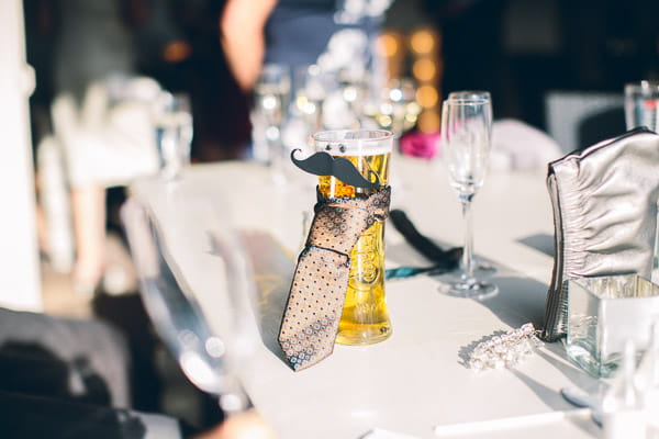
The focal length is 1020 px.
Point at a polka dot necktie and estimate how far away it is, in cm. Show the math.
Location: (325, 277)
Edge pixels: (292, 367), (356, 198)
Apparent size = sqrt((356 - 292)**2 + (367 - 198)**2) = 181 px
Actual size ~ 16.1 cm
Distance = focal length * actual size / apparent size = 1020 * 16.1 / 181 = 90.7 cm
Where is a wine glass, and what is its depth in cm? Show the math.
Location: (466, 175)
Edge pixels: (464, 100), (470, 295)
Apparent size = sqrt((470 - 464)**2 + (295 - 100)**2) = 195 px
Actual size ~ 20.5 cm
Distance = focal length * actual size / apparent size = 1020 * 20.5 / 195 = 107.2 cm
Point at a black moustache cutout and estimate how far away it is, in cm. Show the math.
Location: (336, 169)
Edge pixels: (291, 155), (379, 182)
Apparent size = sqrt((379 - 291)**2 + (182 - 155)**2) = 92 px
Actual size ~ 8.1 cm
Distance = focal length * actual size / apparent size = 1020 * 8.1 / 92 = 89.8 cm
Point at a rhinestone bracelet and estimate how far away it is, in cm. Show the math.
Location: (504, 349)
Edge pixels: (468, 363), (538, 331)
Apparent size = sqrt((538 - 468)**2 + (363 - 331)**2) = 77 px
Actual size ~ 6.8 cm
Distance = focal length * actual size / apparent size = 1020 * 6.8 / 77 = 90.1 cm
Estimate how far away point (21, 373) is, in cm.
121.7
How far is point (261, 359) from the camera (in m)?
0.92
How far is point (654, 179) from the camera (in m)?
0.94
